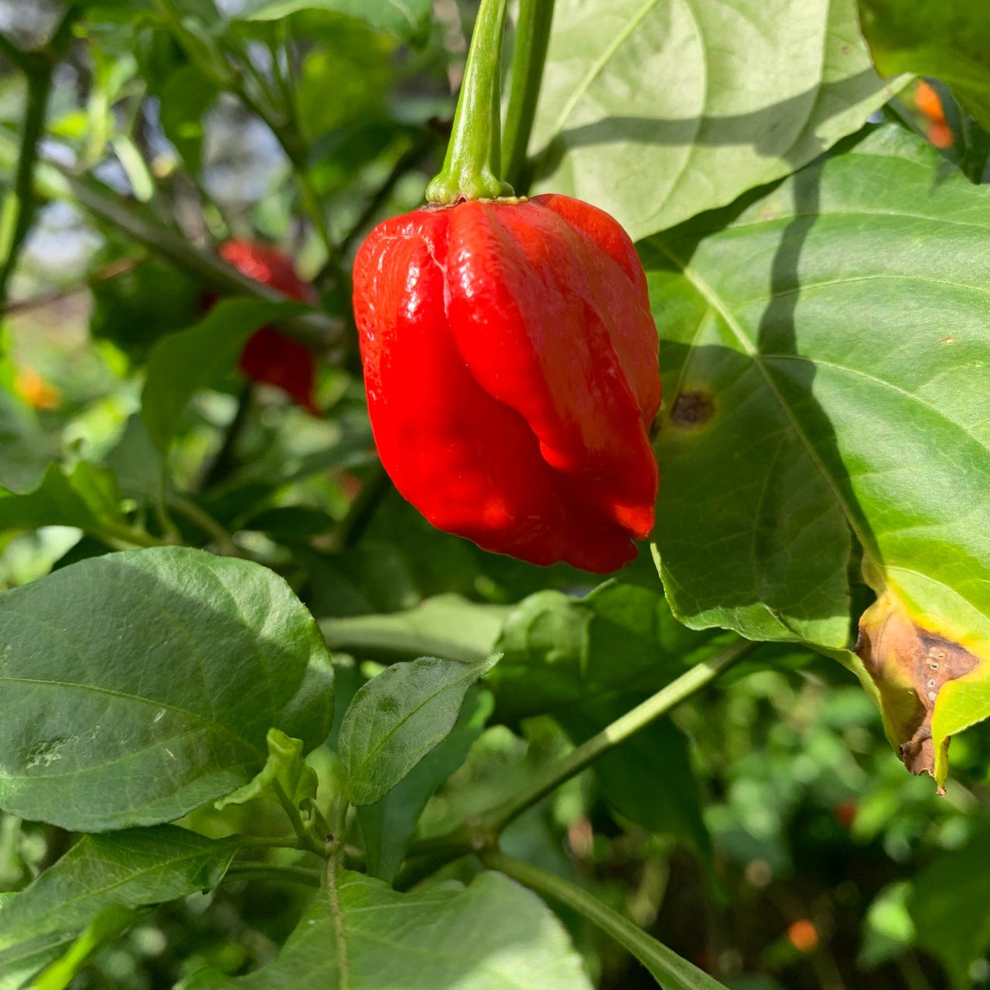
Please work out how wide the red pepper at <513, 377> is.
3.7 centimetres
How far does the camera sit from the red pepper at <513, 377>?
18.9 centimetres
